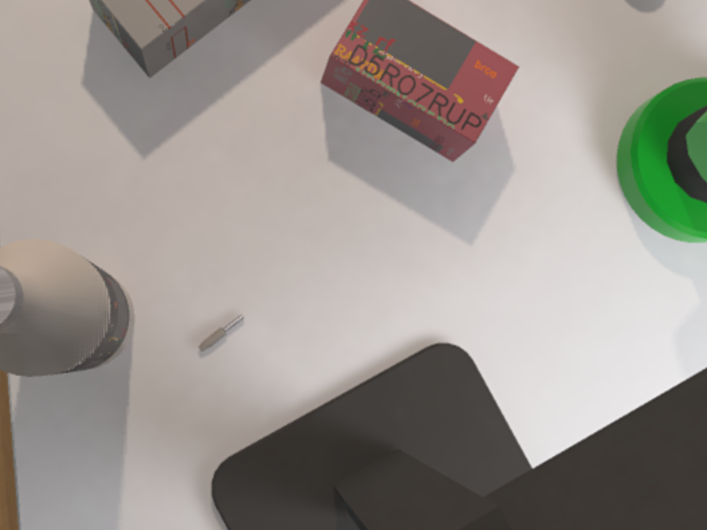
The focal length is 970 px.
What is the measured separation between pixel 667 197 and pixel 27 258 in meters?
0.47

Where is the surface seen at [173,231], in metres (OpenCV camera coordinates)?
(-0.135, -0.025, 0.725)

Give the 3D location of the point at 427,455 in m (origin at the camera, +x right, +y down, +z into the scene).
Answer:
(0.055, 0.141, 0.724)

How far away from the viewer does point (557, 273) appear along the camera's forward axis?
760 mm

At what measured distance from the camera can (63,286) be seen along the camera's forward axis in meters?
0.50

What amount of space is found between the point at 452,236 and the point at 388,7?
0.18 metres

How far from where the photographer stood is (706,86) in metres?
0.75

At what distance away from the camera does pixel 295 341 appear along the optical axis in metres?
0.73

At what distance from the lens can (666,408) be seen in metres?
0.57

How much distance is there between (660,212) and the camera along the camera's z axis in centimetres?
73.9

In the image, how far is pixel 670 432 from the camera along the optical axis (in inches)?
20.66

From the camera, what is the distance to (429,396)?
2.390ft

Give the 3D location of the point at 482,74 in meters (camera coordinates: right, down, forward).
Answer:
(0.091, -0.135, 0.693)

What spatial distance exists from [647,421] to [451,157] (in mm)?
268

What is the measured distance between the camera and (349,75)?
0.70 metres
